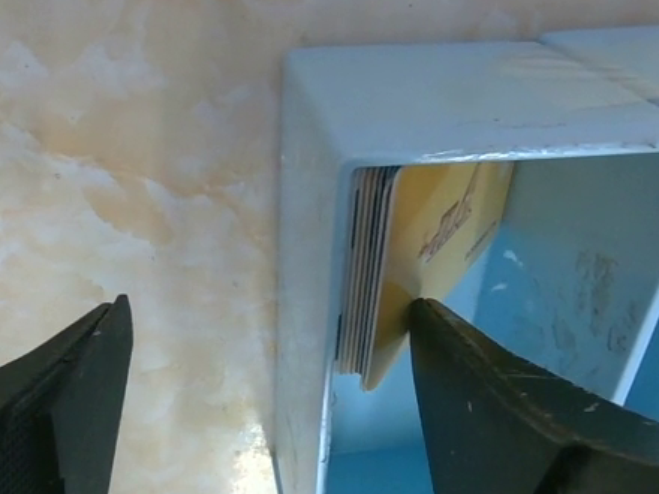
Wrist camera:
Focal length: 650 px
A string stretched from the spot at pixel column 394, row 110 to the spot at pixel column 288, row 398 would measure 11 cm.
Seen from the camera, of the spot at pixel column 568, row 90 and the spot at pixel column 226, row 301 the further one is the spot at pixel column 226, row 301.
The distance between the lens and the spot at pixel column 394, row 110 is 13 cm.
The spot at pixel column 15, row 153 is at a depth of 16 cm.
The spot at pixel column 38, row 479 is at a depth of 9 cm.
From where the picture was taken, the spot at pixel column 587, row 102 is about 14 cm away.
